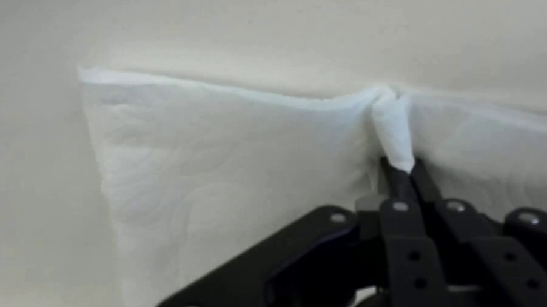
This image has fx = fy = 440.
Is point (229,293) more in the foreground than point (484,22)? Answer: Yes
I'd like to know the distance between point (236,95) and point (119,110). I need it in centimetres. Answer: Roughly 4.4 cm
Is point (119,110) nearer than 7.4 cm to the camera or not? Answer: No
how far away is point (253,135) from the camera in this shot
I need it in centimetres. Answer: Roughly 16.3 cm
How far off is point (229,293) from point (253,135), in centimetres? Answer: Roughly 7.8 cm
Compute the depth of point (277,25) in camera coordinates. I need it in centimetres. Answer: Roughly 14.4 cm
